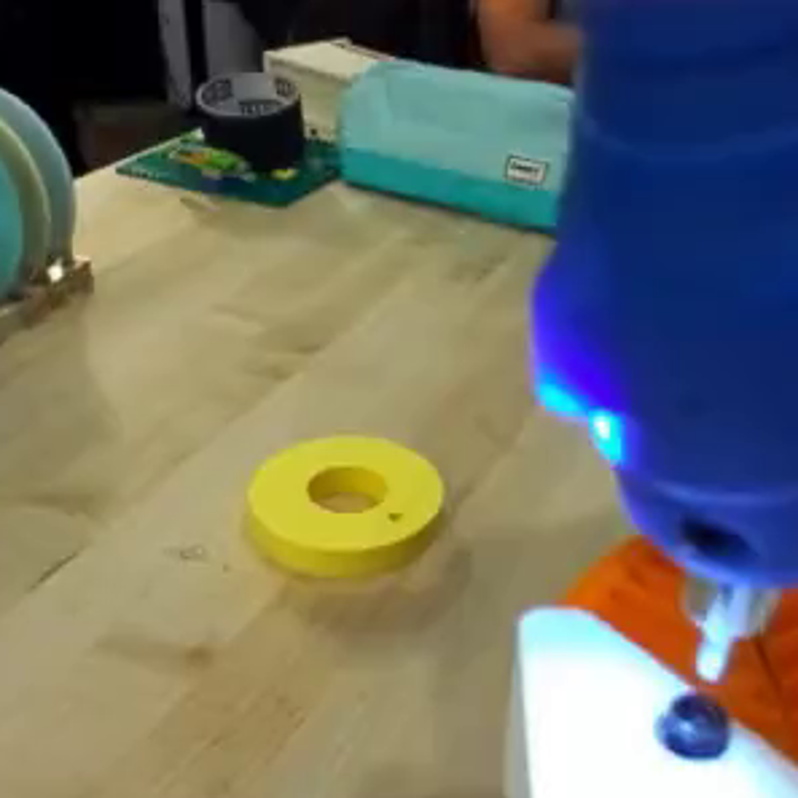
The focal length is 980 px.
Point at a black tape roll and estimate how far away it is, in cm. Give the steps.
Location: (251, 103)
Edge pixels: (202, 128), (301, 117)
Apparent size = √((301 - 202)² + (128 - 117)²) = 100 px
True size ≈ 8.0 cm
Distance = focal length · true size / apparent size = 980 · 8.0 / 100 = 78.4 cm
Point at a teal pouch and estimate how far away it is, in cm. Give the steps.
Location: (455, 135)
Edge pixels: (443, 201), (464, 72)
Apparent size = √((464 - 443)² + (201 - 72)²) = 131 px
True size ≈ 10.1 cm
Distance = focal length · true size / apparent size = 980 · 10.1 / 131 = 75.6 cm
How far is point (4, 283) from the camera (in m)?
0.570
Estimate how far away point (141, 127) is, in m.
2.415
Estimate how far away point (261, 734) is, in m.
0.355
